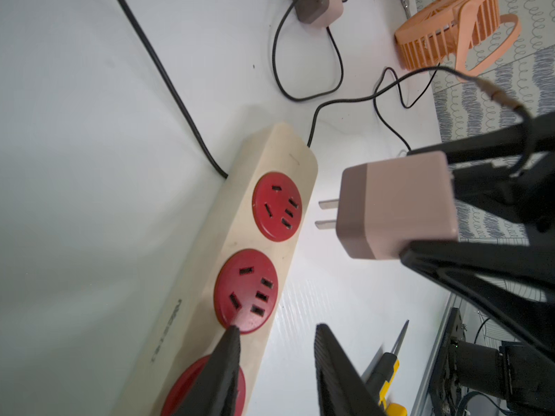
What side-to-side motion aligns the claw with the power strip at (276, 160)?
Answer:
0.001 m to the left.
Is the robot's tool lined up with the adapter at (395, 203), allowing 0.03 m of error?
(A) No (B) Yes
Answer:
A
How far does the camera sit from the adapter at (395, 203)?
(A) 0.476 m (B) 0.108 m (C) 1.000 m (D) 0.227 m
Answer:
B
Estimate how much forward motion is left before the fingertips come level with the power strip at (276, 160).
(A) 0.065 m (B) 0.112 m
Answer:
A
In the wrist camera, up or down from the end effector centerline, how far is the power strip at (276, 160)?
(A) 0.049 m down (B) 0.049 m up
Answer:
B
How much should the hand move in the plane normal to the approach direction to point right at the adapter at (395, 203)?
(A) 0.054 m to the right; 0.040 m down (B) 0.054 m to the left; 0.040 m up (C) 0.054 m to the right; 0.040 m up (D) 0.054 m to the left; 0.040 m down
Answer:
C
